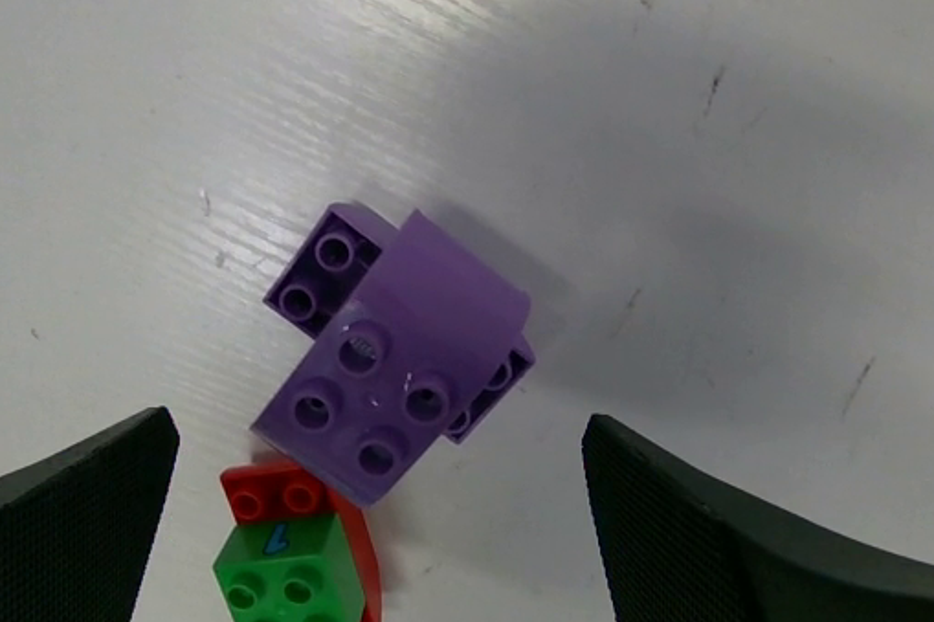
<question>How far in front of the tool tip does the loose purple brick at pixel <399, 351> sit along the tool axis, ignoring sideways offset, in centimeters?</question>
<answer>0.6 centimeters</answer>
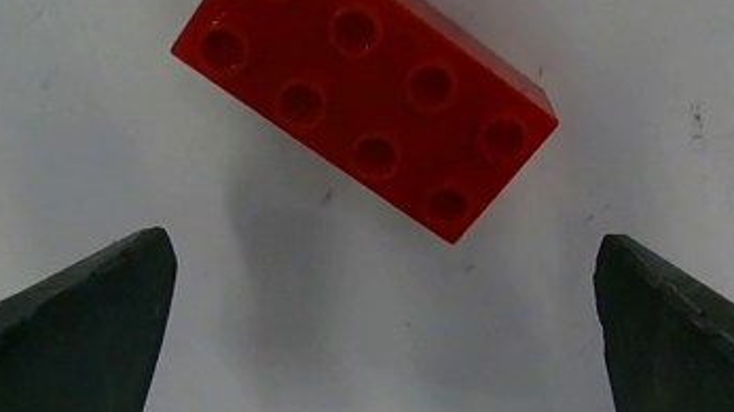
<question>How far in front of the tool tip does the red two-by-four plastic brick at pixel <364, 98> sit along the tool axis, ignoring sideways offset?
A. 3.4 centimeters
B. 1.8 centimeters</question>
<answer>B.</answer>
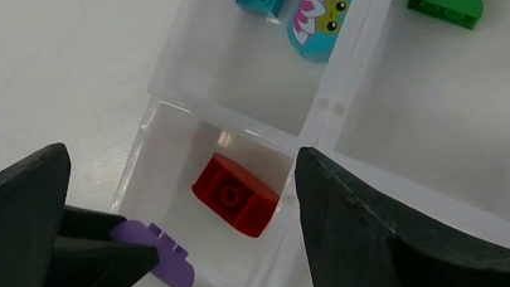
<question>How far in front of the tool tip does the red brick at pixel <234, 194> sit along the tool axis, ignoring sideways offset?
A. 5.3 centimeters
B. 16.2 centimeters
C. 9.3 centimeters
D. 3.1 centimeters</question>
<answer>C.</answer>
